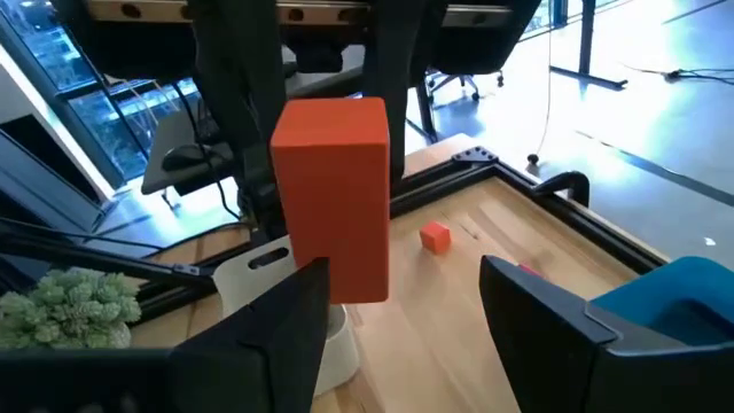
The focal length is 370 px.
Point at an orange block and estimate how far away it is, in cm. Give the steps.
Position in the image: (329, 143)
Endpoints: (282, 202), (389, 200)
Size in the image = sqrt((389 - 282)**2 + (202 - 200)**2) = 107 px
Actual size ~ 2.9 cm
Depth = focal length * actual size / size in the image = 370 * 2.9 / 107 = 10.0 cm
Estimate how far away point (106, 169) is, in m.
3.30
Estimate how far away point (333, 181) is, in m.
0.10
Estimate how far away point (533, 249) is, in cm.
48.9
